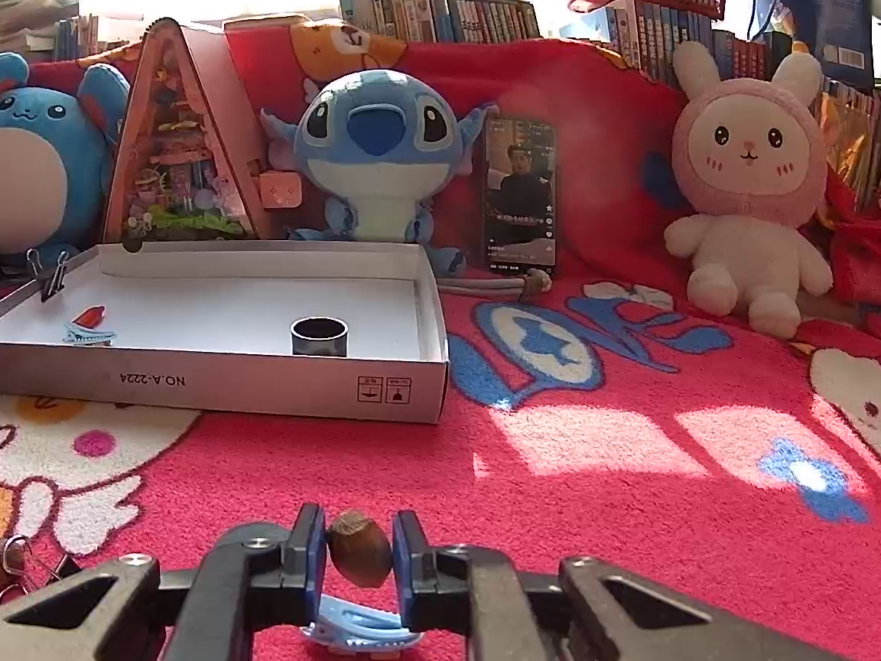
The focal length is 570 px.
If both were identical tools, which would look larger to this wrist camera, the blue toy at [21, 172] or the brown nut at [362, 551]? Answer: the brown nut
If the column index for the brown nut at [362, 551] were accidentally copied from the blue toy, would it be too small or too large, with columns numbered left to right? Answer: too small
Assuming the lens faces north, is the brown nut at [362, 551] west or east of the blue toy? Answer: east
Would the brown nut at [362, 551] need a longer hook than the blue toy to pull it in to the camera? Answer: no
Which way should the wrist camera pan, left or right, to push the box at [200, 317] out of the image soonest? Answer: right
